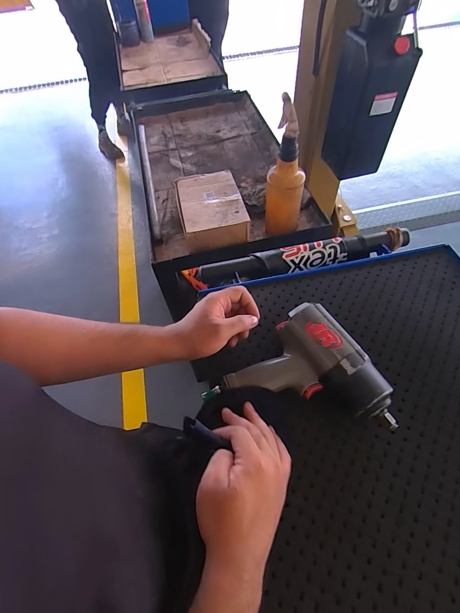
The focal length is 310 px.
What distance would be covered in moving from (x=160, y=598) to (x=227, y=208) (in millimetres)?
707

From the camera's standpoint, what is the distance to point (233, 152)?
1065 mm

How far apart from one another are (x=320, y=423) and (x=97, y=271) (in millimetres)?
1924

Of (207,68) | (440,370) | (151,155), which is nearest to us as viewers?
(440,370)

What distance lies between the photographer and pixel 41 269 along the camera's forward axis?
2.075 metres

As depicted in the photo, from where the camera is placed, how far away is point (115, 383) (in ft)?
2.037

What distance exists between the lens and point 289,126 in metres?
0.603

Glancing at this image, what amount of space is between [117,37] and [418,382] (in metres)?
2.277

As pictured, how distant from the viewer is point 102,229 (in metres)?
2.141

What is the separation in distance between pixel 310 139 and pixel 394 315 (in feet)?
3.720

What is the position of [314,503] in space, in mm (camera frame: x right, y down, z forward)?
(97, 227, 360)

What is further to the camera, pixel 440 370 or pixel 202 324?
pixel 440 370

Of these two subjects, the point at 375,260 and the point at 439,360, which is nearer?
the point at 439,360

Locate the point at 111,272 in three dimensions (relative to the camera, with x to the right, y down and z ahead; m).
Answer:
(-0.758, -0.216, 1.997)

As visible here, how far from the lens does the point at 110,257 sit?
2.006 m

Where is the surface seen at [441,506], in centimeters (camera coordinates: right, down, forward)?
(23.8, 22.6, 35.1)

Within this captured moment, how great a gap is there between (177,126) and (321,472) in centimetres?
122.4

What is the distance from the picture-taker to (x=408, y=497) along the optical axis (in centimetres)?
35.8

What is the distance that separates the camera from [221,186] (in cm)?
83.4

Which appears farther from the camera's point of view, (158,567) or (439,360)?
(439,360)

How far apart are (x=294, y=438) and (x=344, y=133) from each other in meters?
1.122

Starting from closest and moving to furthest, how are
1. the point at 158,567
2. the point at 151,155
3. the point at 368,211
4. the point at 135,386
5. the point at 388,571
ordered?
the point at 158,567 → the point at 388,571 → the point at 135,386 → the point at 151,155 → the point at 368,211

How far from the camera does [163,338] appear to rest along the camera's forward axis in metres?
0.395
